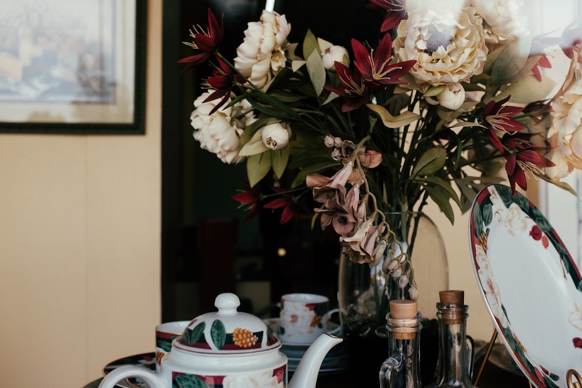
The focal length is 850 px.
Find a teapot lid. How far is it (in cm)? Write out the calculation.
Pixel: (227, 331)
Opposite edges: (173, 341), (270, 330)
Apparent size = √((270 - 173)² + (341 - 330)²) = 98 px
Physical size ≈ 11.5 cm
Depth = focal length × physical size / apparent size = 850 × 11.5 / 98 = 99.7 cm
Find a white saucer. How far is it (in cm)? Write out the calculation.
Pixel: (277, 326)
Opposite edges: (270, 330), (340, 334)
Apparent size = √((340 - 270)² + (334 - 330)²) = 70 px
Physical size ≈ 12.6 cm
Depth = focal length × physical size / apparent size = 850 × 12.6 / 70 = 153.0 cm
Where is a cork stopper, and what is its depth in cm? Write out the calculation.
Pixel: (404, 314)
Opposite edges: (403, 299), (404, 339)
Apparent size = √((404 - 403)² + (339 - 299)²) = 40 px
Physical size ≈ 4.8 cm
Depth = focal length × physical size / apparent size = 850 × 4.8 / 40 = 102.0 cm
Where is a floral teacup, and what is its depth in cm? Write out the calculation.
Pixel: (304, 317)
Opposite edges: (279, 333), (329, 303)
Apparent size = √((329 - 279)² + (333 - 303)²) = 58 px
Physical size ≈ 9.7 cm
Depth = focal length × physical size / apparent size = 850 × 9.7 / 58 = 142.2 cm
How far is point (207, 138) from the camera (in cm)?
126.2
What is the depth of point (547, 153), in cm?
121.2
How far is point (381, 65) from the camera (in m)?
1.093
